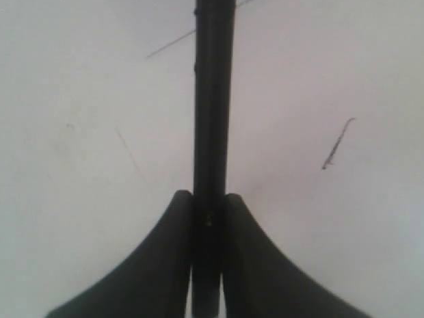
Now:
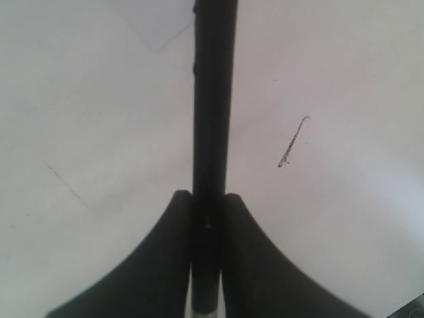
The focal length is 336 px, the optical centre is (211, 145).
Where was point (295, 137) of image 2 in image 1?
[339, 139]
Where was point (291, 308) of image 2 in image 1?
on the gripper
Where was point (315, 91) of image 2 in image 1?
[360, 93]
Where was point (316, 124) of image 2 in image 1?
[362, 128]
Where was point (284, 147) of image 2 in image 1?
[328, 148]
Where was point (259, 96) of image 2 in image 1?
[302, 92]
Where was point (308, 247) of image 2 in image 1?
[357, 270]
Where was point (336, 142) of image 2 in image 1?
[385, 150]
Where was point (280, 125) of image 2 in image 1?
[324, 124]
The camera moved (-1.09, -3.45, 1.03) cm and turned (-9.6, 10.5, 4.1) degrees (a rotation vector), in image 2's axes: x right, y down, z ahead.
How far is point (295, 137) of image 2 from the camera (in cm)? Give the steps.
Same point in image 1: (339, 139)
Lens distortion: small
With the camera's turn undone = (339, 139) rotated by (9.6, -10.5, -4.1) degrees = (271, 77)
Shift in y = 77 - 137 = -60 px
Pixels from centre = 77 - 145 = -68 px
Depth = (focal length * move down - pixels from centre * move ahead) / shift = (336 * (-3.45) - (-68) * 1.03) / (-60) = (-1159.2 - (-70.04)) / (-60) = -1089.16 / (-60) = 18.2 cm
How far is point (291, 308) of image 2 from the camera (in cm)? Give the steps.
Same point in image 1: it moves with the camera, so can't triangulate
Depth by eye ≈ 6.0 cm
